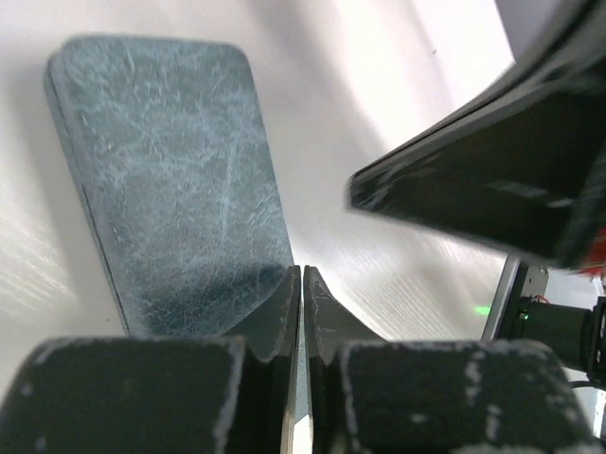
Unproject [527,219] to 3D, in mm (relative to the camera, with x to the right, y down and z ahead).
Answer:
(81, -2, 132)

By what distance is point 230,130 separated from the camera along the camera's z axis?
0.138m

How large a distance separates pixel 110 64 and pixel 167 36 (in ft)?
0.166

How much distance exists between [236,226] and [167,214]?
0.027 meters

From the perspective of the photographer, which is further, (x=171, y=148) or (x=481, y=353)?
(x=171, y=148)

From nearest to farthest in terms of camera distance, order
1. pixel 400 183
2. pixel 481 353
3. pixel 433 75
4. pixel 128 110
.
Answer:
pixel 481 353 → pixel 128 110 → pixel 400 183 → pixel 433 75

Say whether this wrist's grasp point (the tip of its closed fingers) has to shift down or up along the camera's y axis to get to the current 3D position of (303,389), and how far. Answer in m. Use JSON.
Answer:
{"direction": "down", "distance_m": 0.054}

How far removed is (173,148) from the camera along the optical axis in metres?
0.124

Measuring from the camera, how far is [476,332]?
0.354m

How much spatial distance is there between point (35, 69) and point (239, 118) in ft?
0.227

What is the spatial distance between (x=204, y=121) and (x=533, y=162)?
115 millimetres

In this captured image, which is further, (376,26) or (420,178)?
(376,26)

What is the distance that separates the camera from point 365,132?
241mm

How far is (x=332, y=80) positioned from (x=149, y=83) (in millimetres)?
128

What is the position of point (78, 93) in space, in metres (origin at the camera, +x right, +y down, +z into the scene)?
(-0.065, -0.039, 0.107)

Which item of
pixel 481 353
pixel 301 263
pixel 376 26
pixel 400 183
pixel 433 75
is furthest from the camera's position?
pixel 433 75

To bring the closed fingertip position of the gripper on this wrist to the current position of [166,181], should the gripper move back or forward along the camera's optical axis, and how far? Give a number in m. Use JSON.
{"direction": "back", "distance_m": 0.027}

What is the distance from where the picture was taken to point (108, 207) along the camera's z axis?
0.366ft

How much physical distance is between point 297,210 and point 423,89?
0.537 ft

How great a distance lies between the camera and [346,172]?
0.227 meters

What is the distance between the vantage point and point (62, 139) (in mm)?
124

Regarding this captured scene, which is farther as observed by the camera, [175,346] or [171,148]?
[171,148]

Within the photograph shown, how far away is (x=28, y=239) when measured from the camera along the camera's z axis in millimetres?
124

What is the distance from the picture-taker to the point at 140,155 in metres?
0.117

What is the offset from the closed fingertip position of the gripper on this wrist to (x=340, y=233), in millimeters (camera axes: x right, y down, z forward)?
(24, -14, 75)

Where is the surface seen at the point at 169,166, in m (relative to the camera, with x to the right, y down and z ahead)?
(-0.045, -0.020, 0.123)

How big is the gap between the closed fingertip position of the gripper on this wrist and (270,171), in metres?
0.041
